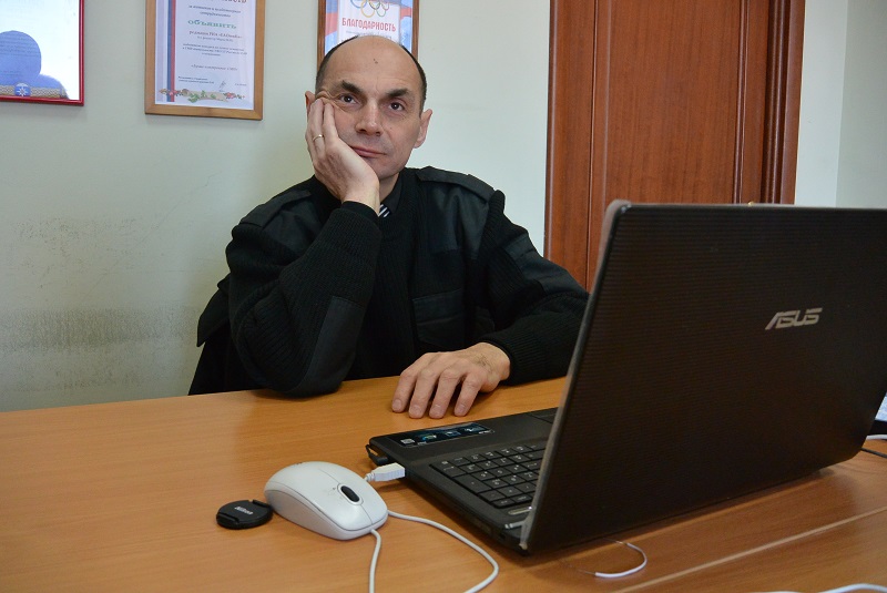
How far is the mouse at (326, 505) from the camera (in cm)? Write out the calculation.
Endpoints: (272, 476), (385, 522)
Physical span: about 9.9 cm
Apparent span = sqrt((385 - 272)^2 + (522 - 476)^2) = 122 px
Focal length: about 720 px
Depth = focal length * physical span / apparent span = 720 * 9.9 / 122 = 58.4 cm
